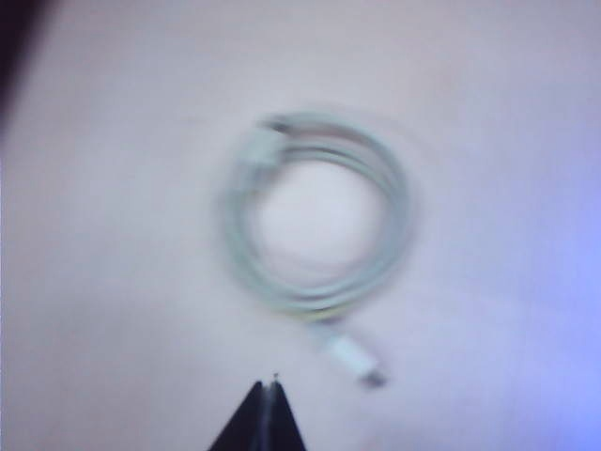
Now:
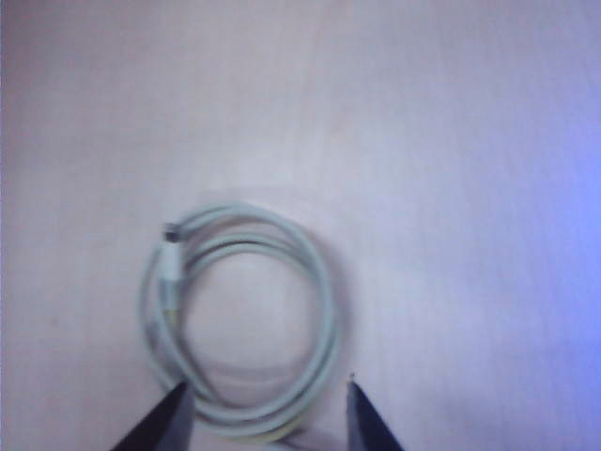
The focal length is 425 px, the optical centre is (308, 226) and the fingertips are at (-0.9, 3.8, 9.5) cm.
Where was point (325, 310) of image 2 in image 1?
[399, 221]
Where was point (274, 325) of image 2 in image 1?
[343, 228]
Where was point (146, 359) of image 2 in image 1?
[224, 223]
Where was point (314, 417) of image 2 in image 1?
[355, 312]
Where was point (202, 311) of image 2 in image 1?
[283, 200]
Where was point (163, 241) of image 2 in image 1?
[268, 128]
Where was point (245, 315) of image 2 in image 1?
[319, 214]
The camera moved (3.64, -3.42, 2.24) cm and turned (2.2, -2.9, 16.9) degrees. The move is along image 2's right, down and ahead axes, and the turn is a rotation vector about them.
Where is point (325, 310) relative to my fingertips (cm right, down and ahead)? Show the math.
Same point in image 1: (399, 221)
Lens distortion: small
Corrected for the turn = (399, 221) rotated by (-2.2, 2.9, -16.9) degrees = (418, 207)
Disparity in y = 207 − 310 = -103 px
Pixels from centre = 207 − 226 = -19 px
Depth = (focal length × move down − pixels from centre × move ahead) / disparity = (425 × (-3.42) − (-19) × 2.24) / (-103) = (-1453.5 − (-42.56)) / (-103) = -1410.94 / (-103) = 13.7 cm
Right of the camera = (x − centre x) × depth / focal length = (325 − 308) × 13.7 / 425 = 0.5 cm
Down from the camera = (y − centre y) × depth / focal length = (310 − 226) × 13.7 / 425 = 2.7 cm
Offset = (right, down, depth) − fingertips = (0.5, 2.7, 13.7) − (-0.9, 3.8, 9.5) = (1.4, -1.1, 4.2) cm
Between the fingers? no
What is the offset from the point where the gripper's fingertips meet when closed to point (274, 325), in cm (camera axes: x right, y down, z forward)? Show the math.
Same point in image 1: (343, 228)
Lens distortion: small
Corrected for the turn = (343, 228) rotated by (-2.2, 2.9, -16.9) degrees = (366, 231)
Disparity in y = 231 − 325 = -94 px
Pixels from centre = 231 − 226 = 5 px
Depth = (focal length × move down − pixels from centre × move ahead) / disparity = (425 × (-3.42) − 5 × 2.24) / (-94) = (-1453.5 − 11.2) / (-94) = -1464.7 / (-94) = 15.6 cm
Right of the camera = (x − centre x) × depth / focal length = (274 − 308) × 15.6 / 425 = -1.2 cm
Down from the camera = (y − centre y) × depth / focal length = (325 − 226) × 15.6 / 425 = 3.6 cm
Offset = (right, down, depth) − fingertips = (-1.2, 3.6, 15.6) − (-0.9, 3.8, 9.5) = (-0.3, -0.2, 6.1) cm
Between the fingers? no
